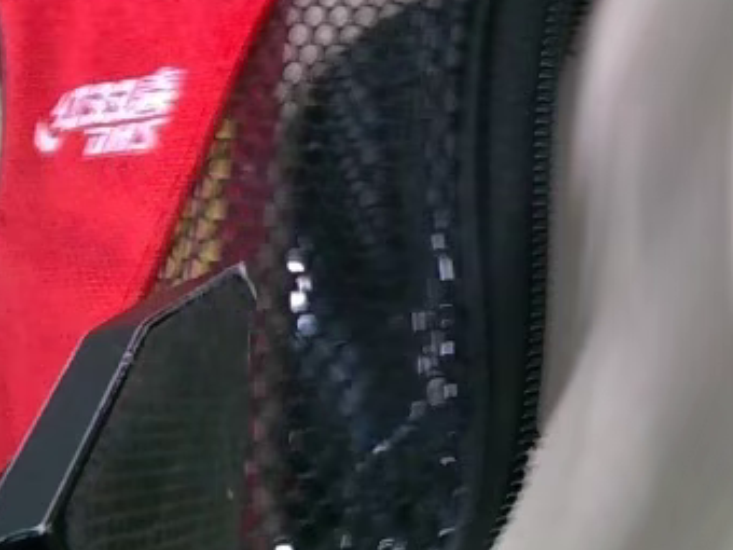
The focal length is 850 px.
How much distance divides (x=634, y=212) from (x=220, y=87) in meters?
0.068

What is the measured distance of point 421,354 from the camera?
127 millimetres

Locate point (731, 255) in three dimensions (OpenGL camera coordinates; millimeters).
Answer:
(53, 3, -120)

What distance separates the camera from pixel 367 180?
0.442 ft

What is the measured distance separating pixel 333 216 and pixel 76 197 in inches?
1.86

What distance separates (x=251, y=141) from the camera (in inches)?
5.39

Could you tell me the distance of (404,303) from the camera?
0.422ft

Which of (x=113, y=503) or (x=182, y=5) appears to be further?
(x=182, y=5)

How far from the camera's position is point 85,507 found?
0.067 m

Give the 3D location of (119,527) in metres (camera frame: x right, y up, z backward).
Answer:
(-0.019, -0.020, -0.070)

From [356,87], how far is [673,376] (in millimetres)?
66

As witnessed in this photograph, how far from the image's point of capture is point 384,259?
13.2 cm

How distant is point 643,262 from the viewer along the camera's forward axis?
0.125 metres

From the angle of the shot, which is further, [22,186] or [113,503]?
[22,186]

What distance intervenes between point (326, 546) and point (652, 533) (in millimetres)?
46

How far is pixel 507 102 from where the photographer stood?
12.7cm

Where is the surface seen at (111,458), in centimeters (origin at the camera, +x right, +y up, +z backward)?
(-2.0, -1.4, -7.0)

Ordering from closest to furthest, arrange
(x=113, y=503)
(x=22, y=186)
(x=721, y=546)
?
(x=113, y=503) → (x=721, y=546) → (x=22, y=186)

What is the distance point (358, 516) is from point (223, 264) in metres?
0.043

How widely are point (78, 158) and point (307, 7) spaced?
50 millimetres

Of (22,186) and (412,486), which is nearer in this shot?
(412,486)

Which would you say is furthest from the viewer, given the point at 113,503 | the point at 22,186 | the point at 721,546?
the point at 22,186

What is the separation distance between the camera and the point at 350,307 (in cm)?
13.3
